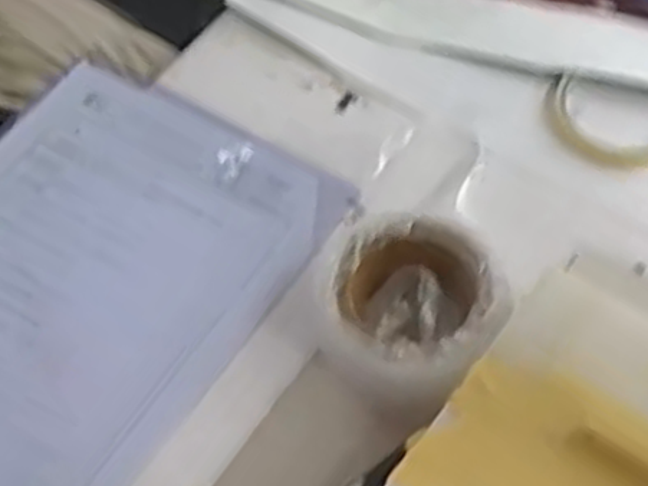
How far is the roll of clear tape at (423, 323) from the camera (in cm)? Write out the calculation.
Edge pixels: (311, 308), (511, 308)
Real size ≈ 10.8 cm
Size in the image = 511 − 311 = 200 px
Focal length ≈ 1010 px
Depth = focal length × real size / size in the image = 1010 × 10.8 / 200 = 54.5 cm
